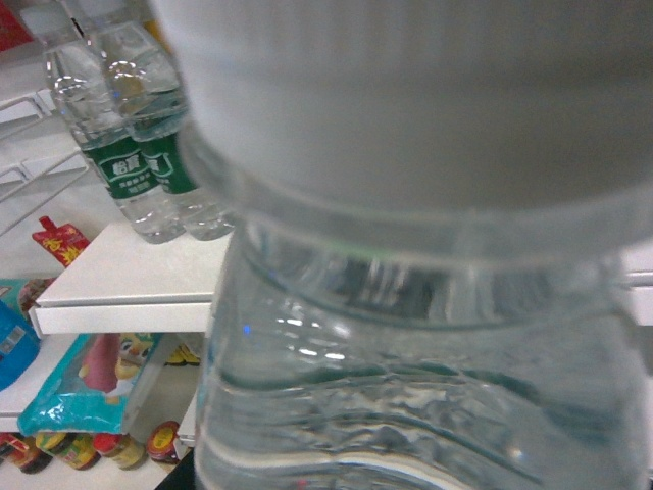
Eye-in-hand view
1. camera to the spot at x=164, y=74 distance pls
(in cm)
About 33 centimeters
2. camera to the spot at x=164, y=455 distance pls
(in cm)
About 75 centimeters
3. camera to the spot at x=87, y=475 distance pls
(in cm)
About 87 centimeters
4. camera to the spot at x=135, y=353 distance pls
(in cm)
About 62 centimeters
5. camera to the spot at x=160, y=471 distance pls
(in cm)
About 82 centimeters
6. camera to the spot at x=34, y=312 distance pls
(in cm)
About 42 centimeters
